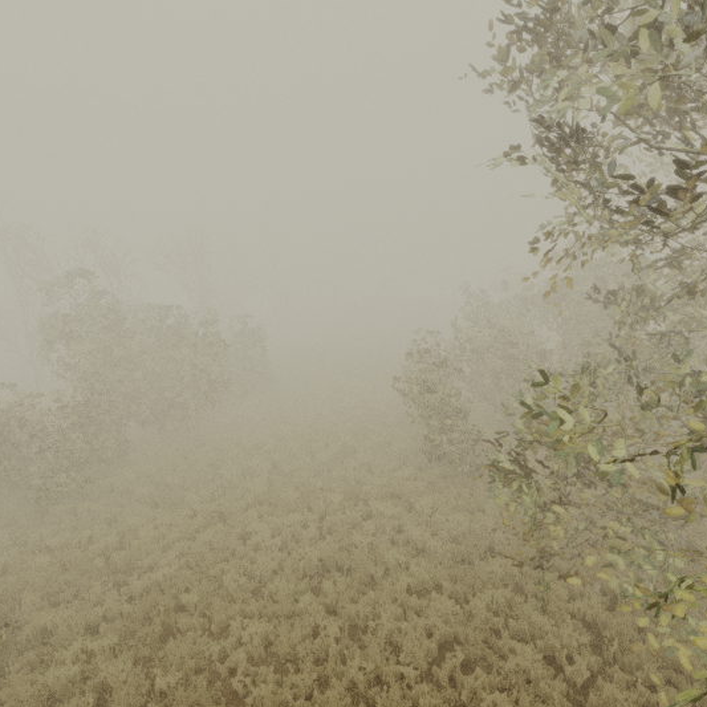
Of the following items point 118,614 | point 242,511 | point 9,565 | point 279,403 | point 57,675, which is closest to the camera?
point 57,675

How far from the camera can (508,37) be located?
15.1 feet

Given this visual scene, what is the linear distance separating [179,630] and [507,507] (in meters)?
7.51

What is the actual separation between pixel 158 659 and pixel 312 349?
28547 mm

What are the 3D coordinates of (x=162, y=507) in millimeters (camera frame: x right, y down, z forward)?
(-6223, 4987, 13658)

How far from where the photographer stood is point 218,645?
8969 mm

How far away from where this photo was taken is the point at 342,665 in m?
8.42

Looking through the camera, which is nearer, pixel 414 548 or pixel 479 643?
pixel 479 643

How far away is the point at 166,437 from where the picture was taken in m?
19.2

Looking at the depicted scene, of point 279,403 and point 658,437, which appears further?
point 279,403

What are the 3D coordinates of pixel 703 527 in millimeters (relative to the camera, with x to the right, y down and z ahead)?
(8674, 4309, 11180)

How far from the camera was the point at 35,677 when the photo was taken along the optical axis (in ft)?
26.8

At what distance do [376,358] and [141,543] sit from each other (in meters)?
22.3

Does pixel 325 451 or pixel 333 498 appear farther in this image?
pixel 325 451

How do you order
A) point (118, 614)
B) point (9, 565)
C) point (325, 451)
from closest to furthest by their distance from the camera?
point (118, 614)
point (9, 565)
point (325, 451)

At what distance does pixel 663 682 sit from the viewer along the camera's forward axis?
770 centimetres

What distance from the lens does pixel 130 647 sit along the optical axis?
29.5 ft

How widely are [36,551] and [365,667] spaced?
32.4ft

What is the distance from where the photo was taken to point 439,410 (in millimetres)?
14826

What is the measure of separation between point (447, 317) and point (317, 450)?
1304 inches

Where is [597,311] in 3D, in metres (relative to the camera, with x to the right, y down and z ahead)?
(9.43, -1.66, 16.93)

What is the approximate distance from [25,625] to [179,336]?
12186mm

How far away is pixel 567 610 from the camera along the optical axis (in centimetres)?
925
